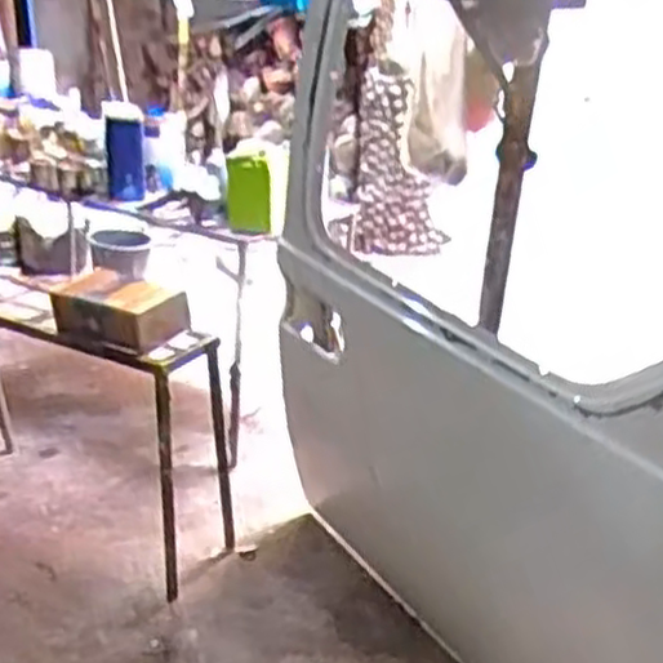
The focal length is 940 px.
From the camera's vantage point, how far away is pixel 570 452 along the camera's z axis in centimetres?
156.1

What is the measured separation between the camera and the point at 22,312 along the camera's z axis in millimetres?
2190

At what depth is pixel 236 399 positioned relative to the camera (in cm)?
273.6

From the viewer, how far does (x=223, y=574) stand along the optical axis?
2.250 m

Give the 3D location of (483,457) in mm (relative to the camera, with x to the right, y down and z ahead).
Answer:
(317, 262, 1930)

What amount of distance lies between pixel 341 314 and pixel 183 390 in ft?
2.664

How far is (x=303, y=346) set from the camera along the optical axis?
2187mm

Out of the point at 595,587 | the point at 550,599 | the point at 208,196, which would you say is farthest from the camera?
the point at 208,196

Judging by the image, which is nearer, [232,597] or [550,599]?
[550,599]

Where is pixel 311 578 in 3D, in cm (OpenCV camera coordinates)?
(-4.9, 59.7, 224.5)

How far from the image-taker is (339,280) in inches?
75.49

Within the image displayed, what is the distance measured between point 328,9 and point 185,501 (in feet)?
3.974

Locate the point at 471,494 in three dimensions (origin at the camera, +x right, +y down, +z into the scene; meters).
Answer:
(0.302, 0.352, 1.990)

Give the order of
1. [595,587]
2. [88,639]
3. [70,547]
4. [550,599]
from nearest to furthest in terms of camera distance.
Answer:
[595,587], [550,599], [88,639], [70,547]

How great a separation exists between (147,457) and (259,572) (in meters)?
0.594

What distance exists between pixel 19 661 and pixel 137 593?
0.901 ft

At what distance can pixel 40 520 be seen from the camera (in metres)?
2.336

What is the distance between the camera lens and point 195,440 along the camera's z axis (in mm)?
2692

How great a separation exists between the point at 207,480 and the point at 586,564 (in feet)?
3.942

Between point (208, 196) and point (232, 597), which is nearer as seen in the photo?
point (232, 597)

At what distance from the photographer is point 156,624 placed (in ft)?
6.618

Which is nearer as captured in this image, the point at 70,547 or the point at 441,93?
the point at 441,93

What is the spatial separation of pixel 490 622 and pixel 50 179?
168.5 cm
